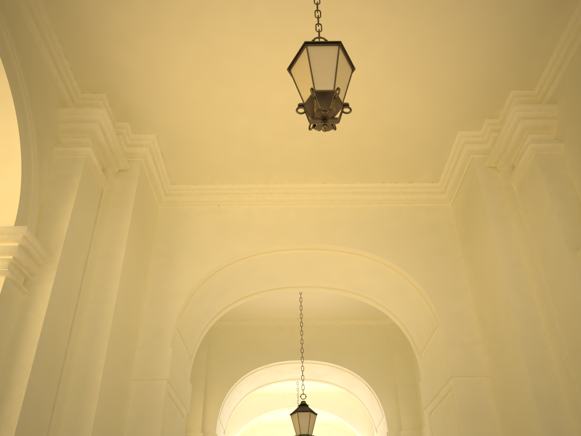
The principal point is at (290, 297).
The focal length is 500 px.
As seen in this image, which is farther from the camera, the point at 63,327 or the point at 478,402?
the point at 478,402

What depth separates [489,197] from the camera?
637 centimetres

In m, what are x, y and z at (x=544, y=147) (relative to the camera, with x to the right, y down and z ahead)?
(2.91, -1.71, 5.69)

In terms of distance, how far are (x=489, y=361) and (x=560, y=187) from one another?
7.23 feet

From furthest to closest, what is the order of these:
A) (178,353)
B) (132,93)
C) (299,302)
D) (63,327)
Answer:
(299,302)
(178,353)
(132,93)
(63,327)

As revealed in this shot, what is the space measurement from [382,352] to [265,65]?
7.16 m

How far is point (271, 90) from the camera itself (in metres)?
6.08

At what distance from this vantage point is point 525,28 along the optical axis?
17.8ft

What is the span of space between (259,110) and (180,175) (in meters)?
1.68

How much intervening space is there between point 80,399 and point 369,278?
4489 millimetres

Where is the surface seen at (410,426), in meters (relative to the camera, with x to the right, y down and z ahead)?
(2.50, 2.69, 10.35)

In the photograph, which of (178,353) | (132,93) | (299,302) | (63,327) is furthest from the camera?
(299,302)

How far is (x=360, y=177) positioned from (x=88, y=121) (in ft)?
12.4

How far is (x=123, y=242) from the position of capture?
238 inches

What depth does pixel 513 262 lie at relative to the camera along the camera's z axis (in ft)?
19.3

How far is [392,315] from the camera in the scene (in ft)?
26.6

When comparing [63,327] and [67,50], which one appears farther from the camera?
[67,50]

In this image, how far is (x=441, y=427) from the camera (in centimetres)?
676

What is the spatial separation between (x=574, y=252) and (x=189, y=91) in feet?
15.5

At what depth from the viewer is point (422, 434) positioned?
1017 centimetres

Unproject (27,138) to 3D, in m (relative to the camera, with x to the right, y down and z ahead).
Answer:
(-2.63, -1.59, 4.97)

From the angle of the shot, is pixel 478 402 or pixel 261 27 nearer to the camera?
pixel 261 27

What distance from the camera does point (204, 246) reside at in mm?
7230
